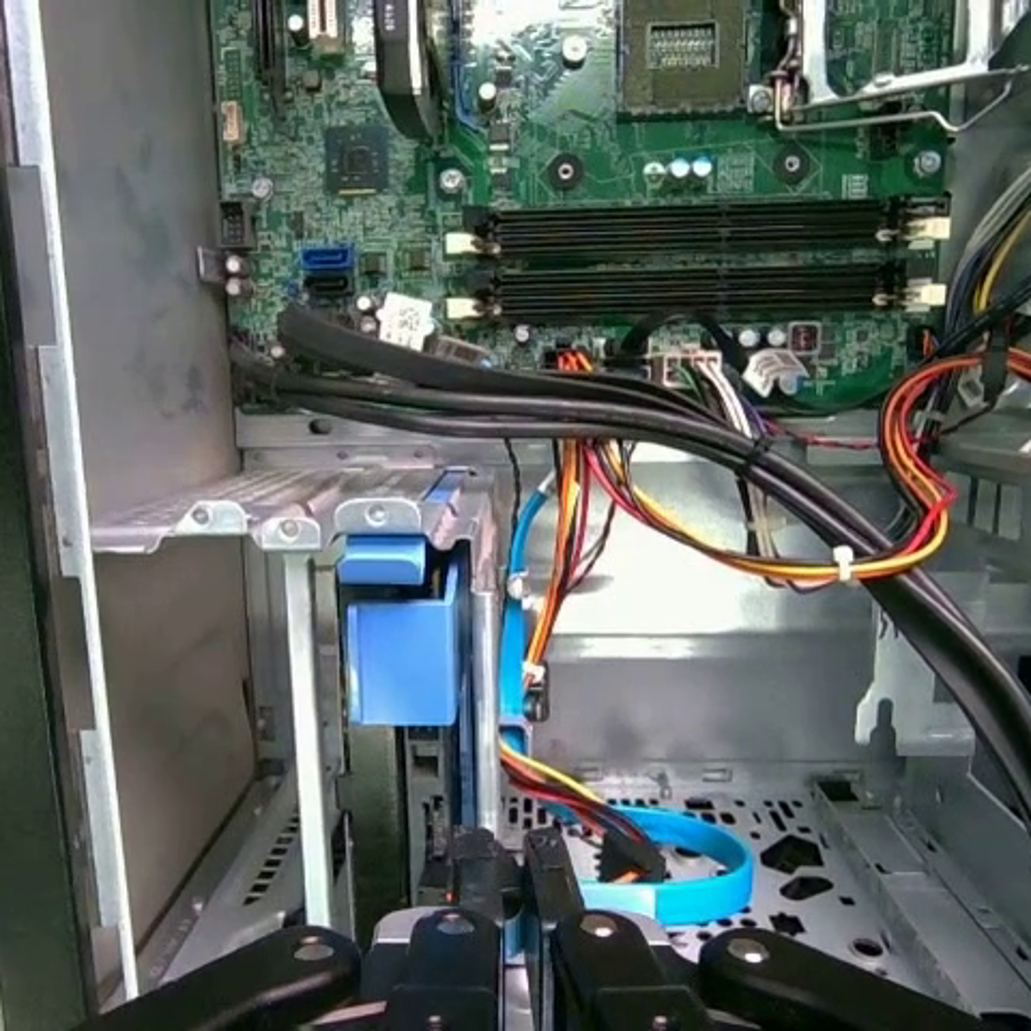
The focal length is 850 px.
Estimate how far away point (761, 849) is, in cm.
29.4
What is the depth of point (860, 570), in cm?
21.7
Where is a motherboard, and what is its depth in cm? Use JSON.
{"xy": [514, 181], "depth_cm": 28.9}
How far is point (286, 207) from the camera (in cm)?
29.6
